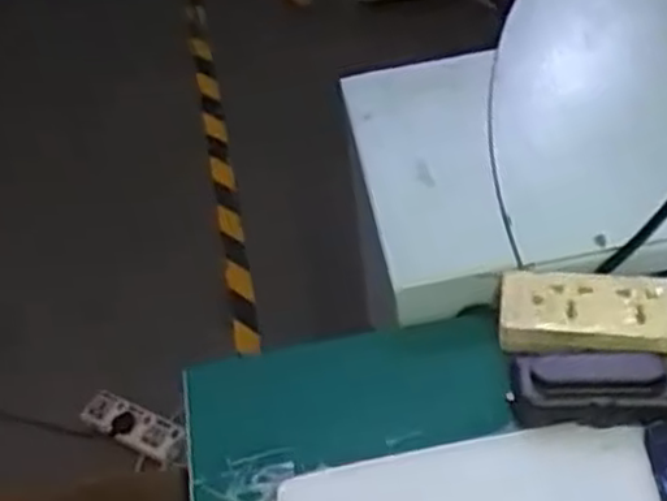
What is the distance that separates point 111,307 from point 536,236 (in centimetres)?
151.9

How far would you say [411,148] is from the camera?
81.2cm

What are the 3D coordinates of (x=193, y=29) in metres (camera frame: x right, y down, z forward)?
(-0.404, -0.635, 2.588)

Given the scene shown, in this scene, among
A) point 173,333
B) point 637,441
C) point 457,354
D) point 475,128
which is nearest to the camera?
point 637,441

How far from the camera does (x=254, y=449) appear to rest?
0.601 metres

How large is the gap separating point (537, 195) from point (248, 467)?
0.431 meters

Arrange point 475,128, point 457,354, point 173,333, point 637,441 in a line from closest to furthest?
point 637,441
point 457,354
point 475,128
point 173,333

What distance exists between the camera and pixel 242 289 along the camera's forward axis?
1.843 m

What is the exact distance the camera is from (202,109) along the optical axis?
225.1 centimetres

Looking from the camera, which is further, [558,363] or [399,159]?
[399,159]

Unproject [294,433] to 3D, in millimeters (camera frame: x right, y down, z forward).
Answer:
(-26, 123, 603)

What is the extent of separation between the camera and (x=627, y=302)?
0.609 metres

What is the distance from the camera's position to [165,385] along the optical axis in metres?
2.160

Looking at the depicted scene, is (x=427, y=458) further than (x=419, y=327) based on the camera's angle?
No

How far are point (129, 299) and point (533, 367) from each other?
1.667 meters

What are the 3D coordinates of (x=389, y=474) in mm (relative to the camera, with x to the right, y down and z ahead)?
(35, 140, 565)

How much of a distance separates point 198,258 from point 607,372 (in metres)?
1.584

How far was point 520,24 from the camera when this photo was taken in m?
0.840

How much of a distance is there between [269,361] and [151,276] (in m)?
1.514

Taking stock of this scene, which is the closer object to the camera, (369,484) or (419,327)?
(369,484)

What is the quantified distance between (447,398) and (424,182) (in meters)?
0.282

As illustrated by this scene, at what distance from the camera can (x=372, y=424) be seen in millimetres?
599

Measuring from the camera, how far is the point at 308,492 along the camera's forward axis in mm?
567
